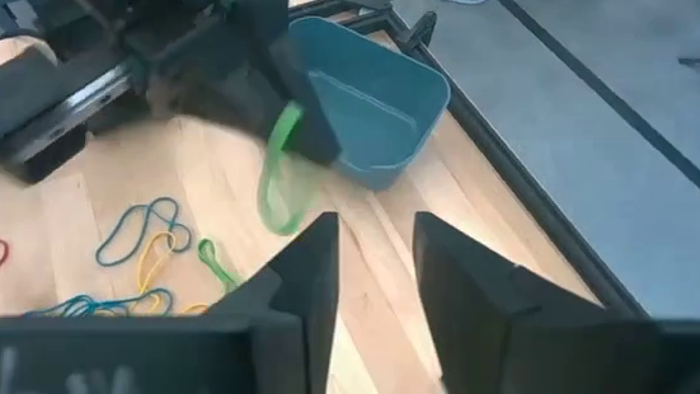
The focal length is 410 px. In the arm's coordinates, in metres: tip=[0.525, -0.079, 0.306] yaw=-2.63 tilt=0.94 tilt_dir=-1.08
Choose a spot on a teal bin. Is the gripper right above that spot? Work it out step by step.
Teal bin: pixel (384, 94)
Spot straight below the gripper: (329, 375)
Error right in the picture: about 0.066 m
Error up in the picture: about 0.312 m
Picture right, in the arm's axes = (cos(yaw), sin(yaw)) = (cos(-2.63), sin(-2.63)) = (-0.872, -0.490)
Picture up, in the arm's axes = (-sin(yaw), cos(yaw)) = (0.490, -0.872)
Move = error right * picture right + error up * picture up = 0.066 * (-0.872, -0.490) + 0.312 * (0.490, -0.872) = (0.095, -0.304) m
Target = tip + move = (0.525, -0.079) + (0.095, -0.304) = (0.620, -0.383) m
Length of the move = sqrt(0.095^2 + (-0.304)^2) = 0.318 m
Lined up (within 0.02 m)? 0.318 >= 0.02, so no
